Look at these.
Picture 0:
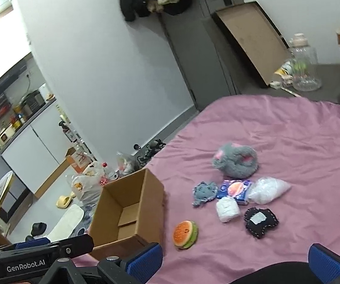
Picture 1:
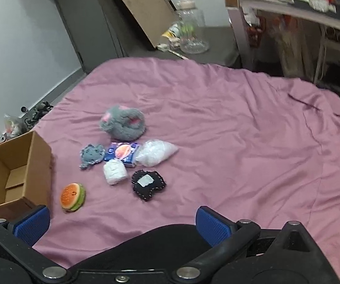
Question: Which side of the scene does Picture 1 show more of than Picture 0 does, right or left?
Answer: right

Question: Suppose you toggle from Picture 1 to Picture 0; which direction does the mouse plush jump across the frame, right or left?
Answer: right

